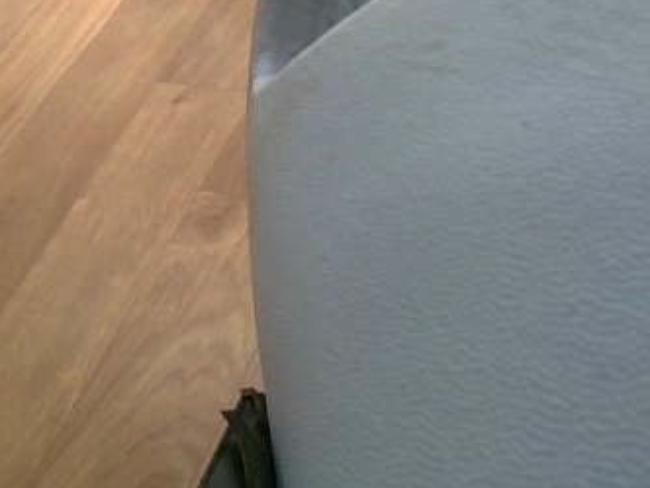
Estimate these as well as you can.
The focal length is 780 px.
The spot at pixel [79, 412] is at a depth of 0.591 metres.
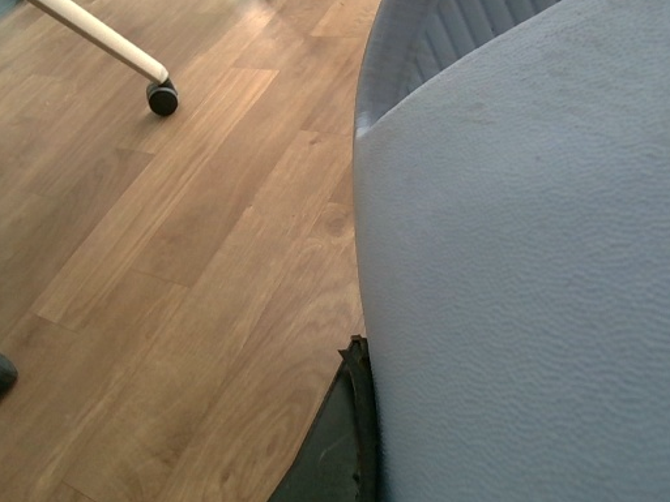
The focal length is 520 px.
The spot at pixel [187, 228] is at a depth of 0.758 metres.
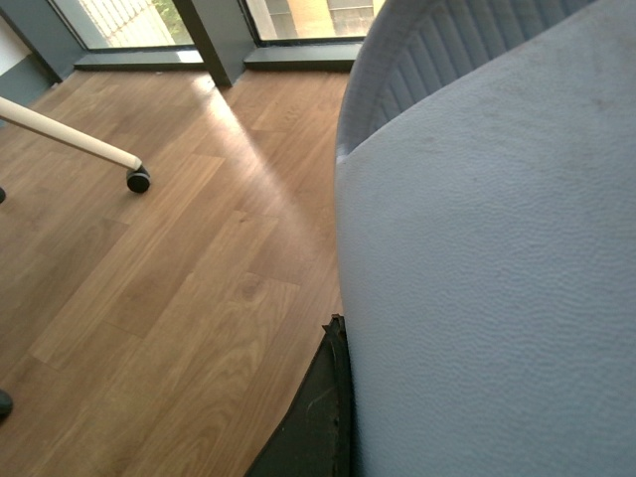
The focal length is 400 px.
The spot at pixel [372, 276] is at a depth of 0.074 metres.
